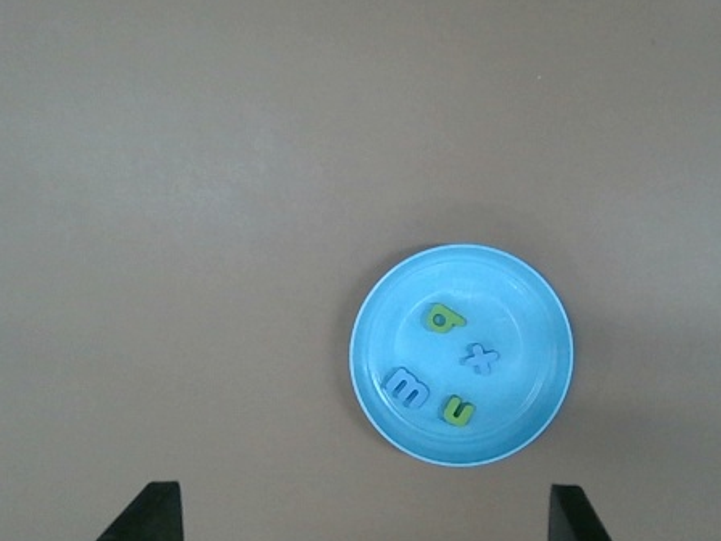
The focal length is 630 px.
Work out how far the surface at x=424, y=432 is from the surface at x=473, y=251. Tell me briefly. Estimated: 0.17 meters.
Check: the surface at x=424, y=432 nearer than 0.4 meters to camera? nope
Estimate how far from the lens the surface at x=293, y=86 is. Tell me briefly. About 0.56 meters.
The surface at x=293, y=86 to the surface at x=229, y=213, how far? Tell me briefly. Just about 0.13 meters.
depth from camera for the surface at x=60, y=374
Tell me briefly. About 0.58 meters.
